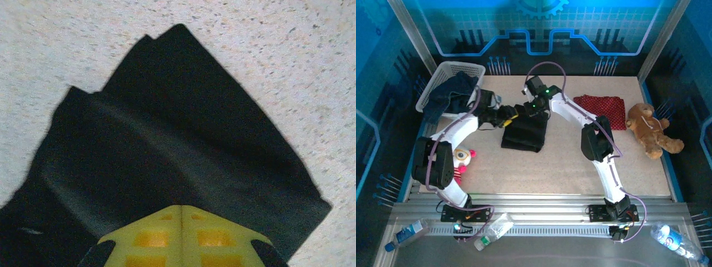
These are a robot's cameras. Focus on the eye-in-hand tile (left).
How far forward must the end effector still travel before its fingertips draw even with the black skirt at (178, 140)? Something like 65 millimeters.
